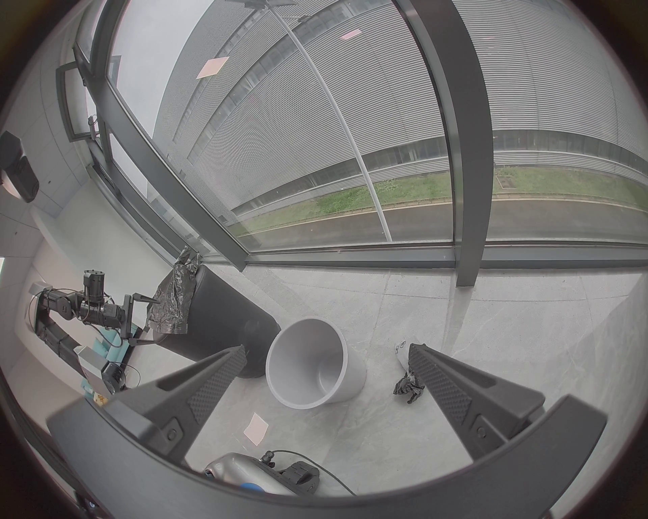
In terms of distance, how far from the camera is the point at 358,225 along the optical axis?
2.386 feet

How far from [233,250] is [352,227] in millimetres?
1010

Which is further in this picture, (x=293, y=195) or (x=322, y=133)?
(x=293, y=195)

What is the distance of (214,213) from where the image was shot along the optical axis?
3.631 ft

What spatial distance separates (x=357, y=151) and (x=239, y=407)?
43.20 inches

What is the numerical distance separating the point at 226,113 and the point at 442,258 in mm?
970

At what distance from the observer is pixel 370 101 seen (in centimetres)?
34.8

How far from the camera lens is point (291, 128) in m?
0.482

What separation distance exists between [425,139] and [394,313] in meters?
0.553

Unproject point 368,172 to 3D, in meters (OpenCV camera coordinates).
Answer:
(0.144, -0.285, 0.521)

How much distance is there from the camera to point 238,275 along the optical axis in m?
1.381

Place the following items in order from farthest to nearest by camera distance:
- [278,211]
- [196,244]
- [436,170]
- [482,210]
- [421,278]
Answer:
[196,244]
[278,211]
[421,278]
[436,170]
[482,210]

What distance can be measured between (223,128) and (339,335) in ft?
2.762

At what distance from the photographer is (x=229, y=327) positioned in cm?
51.7

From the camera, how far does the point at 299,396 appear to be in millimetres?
392

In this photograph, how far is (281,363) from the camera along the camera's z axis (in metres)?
0.447

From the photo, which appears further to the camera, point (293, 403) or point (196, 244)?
point (196, 244)

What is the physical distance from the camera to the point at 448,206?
48.8 cm

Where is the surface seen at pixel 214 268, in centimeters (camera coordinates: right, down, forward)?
(-125.8, 8.5, 181.9)

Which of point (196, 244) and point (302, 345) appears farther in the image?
point (196, 244)

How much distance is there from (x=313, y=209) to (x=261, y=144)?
0.340m

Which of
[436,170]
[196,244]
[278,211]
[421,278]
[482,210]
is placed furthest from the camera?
[196,244]

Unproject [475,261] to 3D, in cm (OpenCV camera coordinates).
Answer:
(43.2, 0.2, 40.5)
